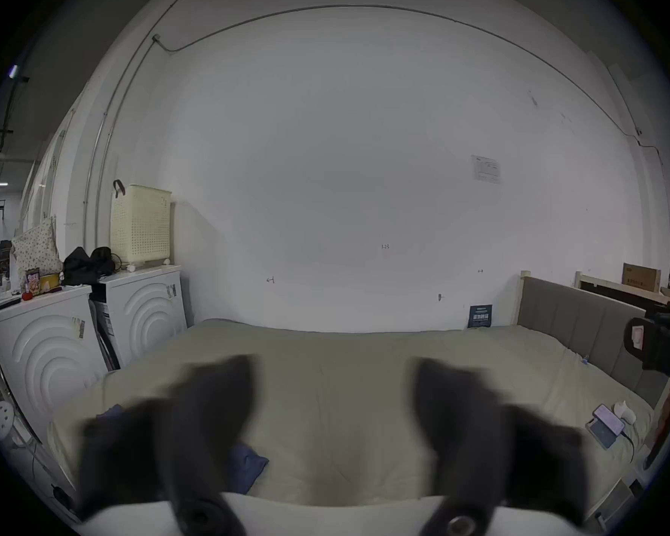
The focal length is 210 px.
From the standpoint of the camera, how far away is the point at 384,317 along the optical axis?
3.781ft

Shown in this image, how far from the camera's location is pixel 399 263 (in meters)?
1.120

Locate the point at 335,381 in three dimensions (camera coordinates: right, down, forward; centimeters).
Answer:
(0.1, 39.3, 67.3)

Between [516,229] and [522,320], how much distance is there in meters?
0.574

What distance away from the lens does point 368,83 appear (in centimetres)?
100.5

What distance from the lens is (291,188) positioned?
1125 millimetres

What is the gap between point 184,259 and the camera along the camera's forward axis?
1.228 meters

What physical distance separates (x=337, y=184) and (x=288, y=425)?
1.091 metres

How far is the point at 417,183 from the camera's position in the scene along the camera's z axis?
1.064m

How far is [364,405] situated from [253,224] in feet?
3.490

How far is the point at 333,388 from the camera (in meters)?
0.633

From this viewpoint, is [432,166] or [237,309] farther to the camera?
[237,309]

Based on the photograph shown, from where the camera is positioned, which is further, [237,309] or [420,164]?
[237,309]

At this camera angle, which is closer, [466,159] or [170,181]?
[466,159]

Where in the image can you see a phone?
(609, 418)

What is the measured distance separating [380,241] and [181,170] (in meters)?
1.448

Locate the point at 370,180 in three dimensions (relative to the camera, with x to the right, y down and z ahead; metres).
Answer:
(0.193, -0.476, 1.085)

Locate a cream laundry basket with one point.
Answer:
(141, 225)

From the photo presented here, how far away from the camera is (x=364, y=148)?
1066 millimetres
